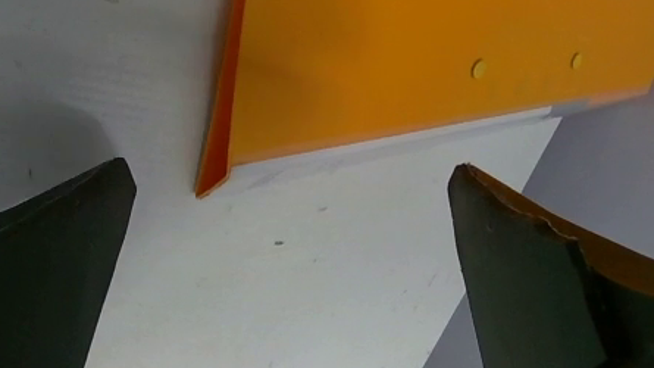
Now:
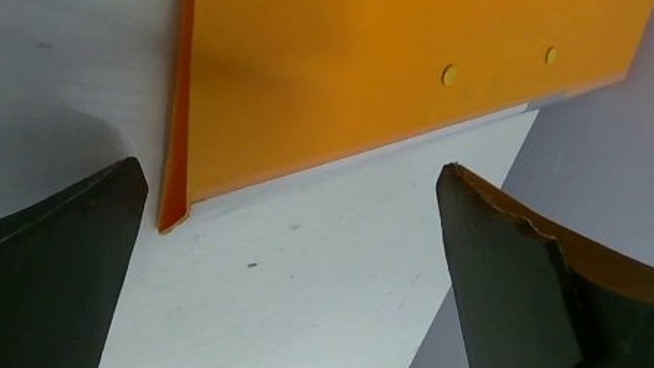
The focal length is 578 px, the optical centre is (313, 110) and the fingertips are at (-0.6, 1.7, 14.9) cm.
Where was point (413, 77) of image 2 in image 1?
[444, 67]
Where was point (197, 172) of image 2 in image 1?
[240, 135]
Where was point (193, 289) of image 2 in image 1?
[221, 260]
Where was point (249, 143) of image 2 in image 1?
[287, 115]
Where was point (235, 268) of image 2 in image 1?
[263, 244]
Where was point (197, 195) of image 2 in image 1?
[237, 158]
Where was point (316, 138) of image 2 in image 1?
[349, 118]
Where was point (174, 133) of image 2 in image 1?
[218, 99]
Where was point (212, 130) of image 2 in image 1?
[253, 99]
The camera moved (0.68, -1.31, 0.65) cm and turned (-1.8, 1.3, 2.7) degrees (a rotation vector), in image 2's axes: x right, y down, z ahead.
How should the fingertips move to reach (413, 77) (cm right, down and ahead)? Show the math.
Match in image 1: (444, 67)
Lens distortion: small
Without the rotation = (444, 67) rotated by (1.8, -1.3, -2.7) degrees = (428, 43)
Parallax in y = 43 - 77 = -34 px
Pixels from centre = 43 - 110 = -67 px
Depth = (focal length · move down - pixels from centre · move ahead) / parallax = (578 · (-1.31) - (-67) · 0.65) / (-34) = (-757.18 - (-43.55)) / (-34) = -713.63 / (-34) = 21.0 cm
Right of the camera = (x - centre x) · depth / focal length = (413 - 313) · 21.0 / 578 = 3.6 cm
Down from the camera = (y - centre y) · depth / focal length = (77 - 110) · 21.0 / 578 = -1.2 cm
Offset = (right, down, depth) - fingertips = (3.6, -1.2, 21.0) - (-0.6, 1.7, 14.9) = (4.2, -2.9, 6.1) cm
Between the fingers? no
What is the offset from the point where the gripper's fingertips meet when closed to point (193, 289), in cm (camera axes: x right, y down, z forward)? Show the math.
Match in image 1: (221, 260)
Lens distortion: small
Without the rotation = (221, 260) rotated by (1.8, -1.3, -2.7) degrees = (215, 246)
Parallax in y = 246 - 289 = -43 px
Pixels from centre = 246 - 110 = 136 px
Depth = (focal length · move down - pixels from centre · move ahead) / parallax = (578 · (-1.31) - 136 · 0.65) / (-43) = (-757.18 - 88.4) / (-43) = -845.58 / (-43) = 19.7 cm
Right of the camera = (x - centre x) · depth / focal length = (193 - 313) · 19.7 / 578 = -4.1 cm
Down from the camera = (y - centre y) · depth / focal length = (289 - 110) · 19.7 / 578 = 6.1 cm
Offset = (right, down, depth) - fingertips = (-4.1, 6.1, 19.7) - (-0.6, 1.7, 14.9) = (-3.5, 4.4, 4.8) cm
Between the fingers? no
